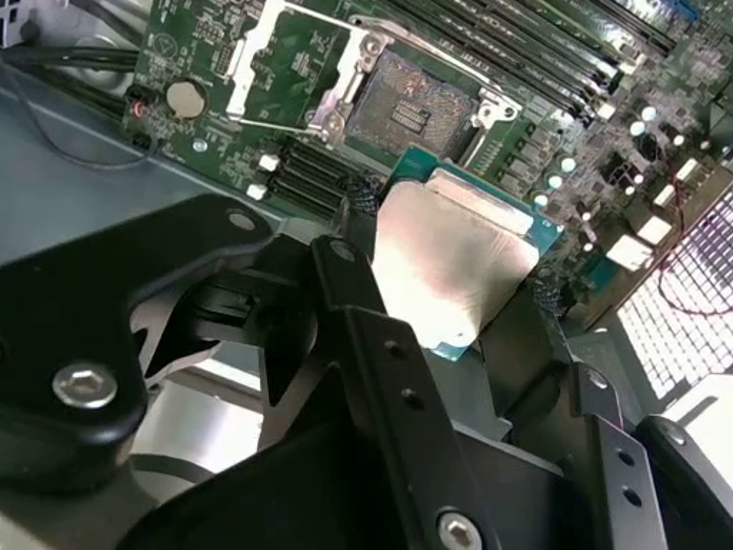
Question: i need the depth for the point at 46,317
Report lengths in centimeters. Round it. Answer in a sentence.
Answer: The point at 46,317 sits 7 centimeters from the camera.

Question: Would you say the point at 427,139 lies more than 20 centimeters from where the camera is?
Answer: Yes.

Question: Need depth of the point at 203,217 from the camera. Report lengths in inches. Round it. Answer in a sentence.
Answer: From where the picture was taken, the point at 203,217 is about 4 inches away.

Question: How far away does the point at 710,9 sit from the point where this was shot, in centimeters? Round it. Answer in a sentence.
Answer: The distance from the camera to the point at 710,9 is 25 centimeters.

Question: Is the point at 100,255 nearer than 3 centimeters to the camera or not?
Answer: No.

